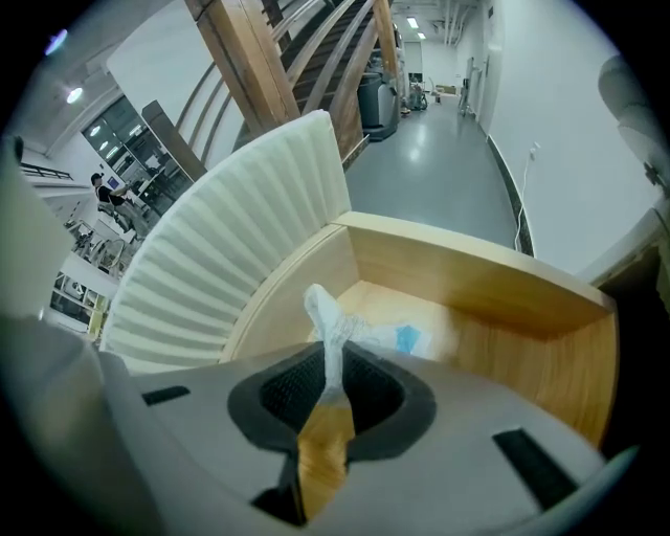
Question: Looking at this photo, what's the depth of point (360, 245)? Tell me briefly.
Answer: Depth: 0.129m.

Question: What distance is point (348, 165) from the camera at? Answer in a sentence.
Answer: It's 1.204m away.

Question: Along the viewing direction, how far away is point (406, 211)? Tell me briefly.
Answer: Roughly 0.886m.

Question: Work out how far point (444, 194) is from the camera's viewpoint. Tell me briefly.
Answer: Looks like 0.887m.

Question: Is point (374, 265) or point (400, 255) the nearer one? Answer in a sentence.
Answer: I'd say point (400, 255).

